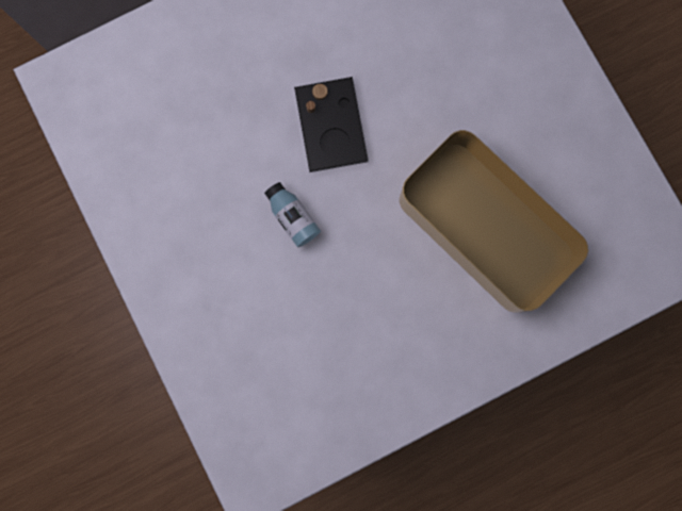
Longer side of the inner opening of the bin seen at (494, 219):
256 mm
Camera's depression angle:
83 degrees
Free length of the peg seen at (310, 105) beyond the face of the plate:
17 mm
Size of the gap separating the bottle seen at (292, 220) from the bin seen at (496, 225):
126 mm
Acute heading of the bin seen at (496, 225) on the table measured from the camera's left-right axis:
45 degrees
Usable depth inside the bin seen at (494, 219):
73 mm
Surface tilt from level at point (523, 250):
0 degrees
